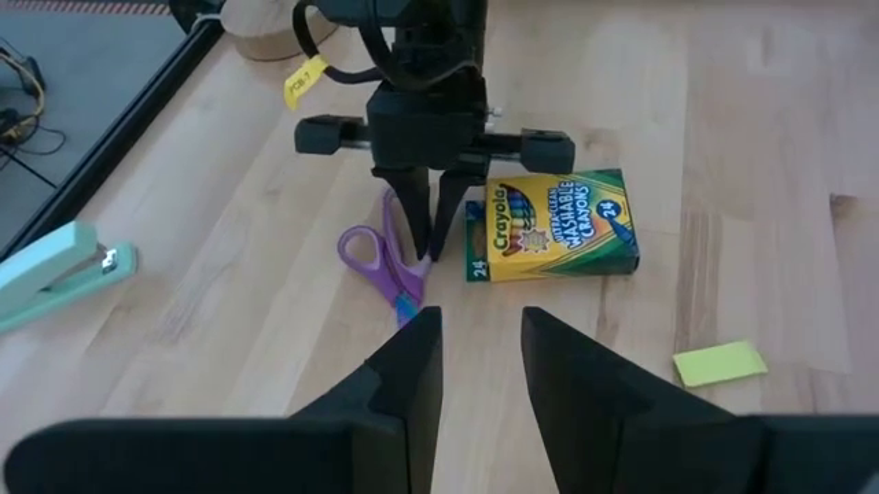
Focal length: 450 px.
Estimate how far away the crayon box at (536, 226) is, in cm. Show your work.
Physical size ≈ 11.7 cm
Opposite edges: (466, 231), (632, 220)
Size in the image = √((632 - 466)² + (231 - 220)²) = 166 px
Distance = focal length × physical size / size in the image = 450 × 11.7 / 166 = 31.7 cm
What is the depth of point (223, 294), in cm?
35.3
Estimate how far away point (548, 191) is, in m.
0.315
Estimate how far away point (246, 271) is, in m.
0.361
